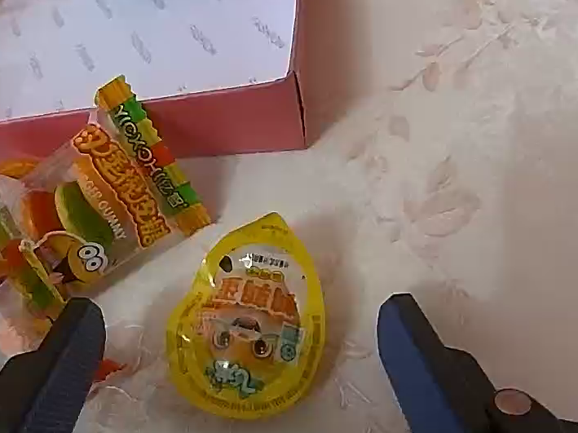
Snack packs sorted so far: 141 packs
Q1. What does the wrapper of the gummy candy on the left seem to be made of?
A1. It seems to be made of thin, partly clear plastic.

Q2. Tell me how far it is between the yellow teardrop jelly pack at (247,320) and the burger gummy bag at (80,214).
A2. 5.6 cm

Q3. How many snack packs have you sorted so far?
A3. I have sorted 141 packs so far.

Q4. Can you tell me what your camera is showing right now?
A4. I see a yellow-rimmed jelly pack with a cartoon face between my dark gripper fingers, a gummy candy packet to its left, and part of a pink and white box behind them, all on a pale patterned surface.

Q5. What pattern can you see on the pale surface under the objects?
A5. It has a faint pattern of leaves and flowers in a soft pinkish tone.

